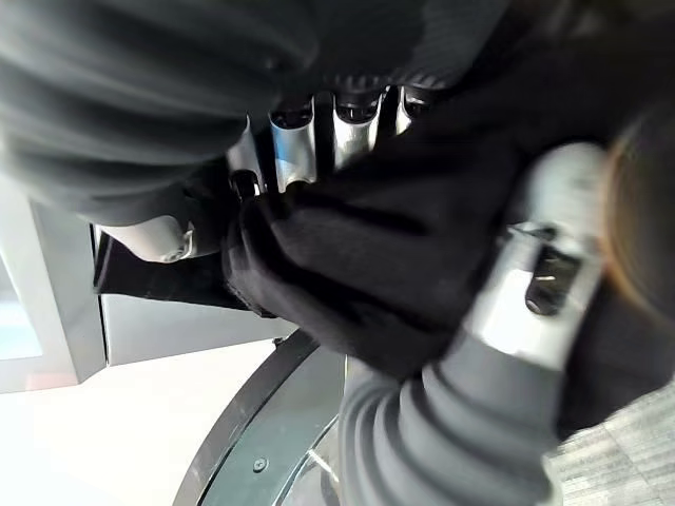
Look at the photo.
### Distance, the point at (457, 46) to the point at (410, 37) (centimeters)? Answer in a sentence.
As the crow flies, the point at (457, 46) to the point at (410, 37) is 1.1 centimeters.

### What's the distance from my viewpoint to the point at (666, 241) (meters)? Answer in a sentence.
The camera is separated from the point at (666, 241) by 0.085 meters.

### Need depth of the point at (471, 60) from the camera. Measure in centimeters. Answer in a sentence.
The distance between the lens and the point at (471, 60) is 7.7 centimeters.

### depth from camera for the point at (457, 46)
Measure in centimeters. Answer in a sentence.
The range from the camera to the point at (457, 46) is 7.2 centimeters.

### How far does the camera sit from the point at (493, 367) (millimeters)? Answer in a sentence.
The depth of the point at (493, 367) is 92 millimeters.

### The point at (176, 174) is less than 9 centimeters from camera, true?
Yes.

